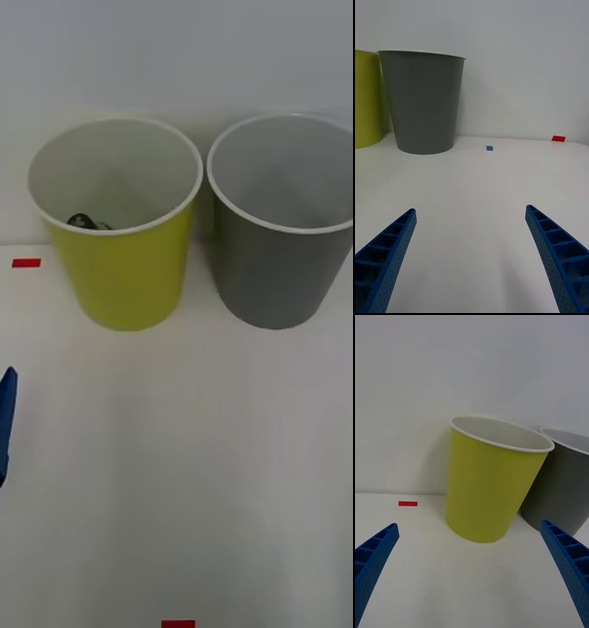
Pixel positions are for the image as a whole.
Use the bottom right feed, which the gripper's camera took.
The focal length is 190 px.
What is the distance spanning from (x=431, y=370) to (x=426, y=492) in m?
0.30

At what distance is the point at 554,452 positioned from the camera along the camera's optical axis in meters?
0.40

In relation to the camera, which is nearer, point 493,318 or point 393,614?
point 393,614

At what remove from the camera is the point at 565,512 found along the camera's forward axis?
1.426 feet

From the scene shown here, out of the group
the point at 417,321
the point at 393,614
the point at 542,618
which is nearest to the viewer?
the point at 393,614

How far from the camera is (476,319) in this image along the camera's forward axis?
0.36 meters

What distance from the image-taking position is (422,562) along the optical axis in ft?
1.14

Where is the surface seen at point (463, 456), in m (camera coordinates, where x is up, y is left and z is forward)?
(0.029, 0.014, 0.335)

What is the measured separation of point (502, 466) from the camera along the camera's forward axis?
0.32 meters

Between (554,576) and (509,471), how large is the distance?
235 millimetres

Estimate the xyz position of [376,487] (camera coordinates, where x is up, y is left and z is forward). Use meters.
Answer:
(-0.038, 0.243, 0.486)

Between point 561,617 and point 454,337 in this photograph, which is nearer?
point 561,617

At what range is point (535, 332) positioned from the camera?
0.40m

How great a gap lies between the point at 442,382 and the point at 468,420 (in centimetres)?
9.5

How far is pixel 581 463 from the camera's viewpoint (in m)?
0.37

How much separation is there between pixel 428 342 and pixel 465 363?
7.9cm

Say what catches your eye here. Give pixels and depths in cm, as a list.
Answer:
- green bin (486, 486): 34.4 cm

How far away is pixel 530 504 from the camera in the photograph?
497 mm
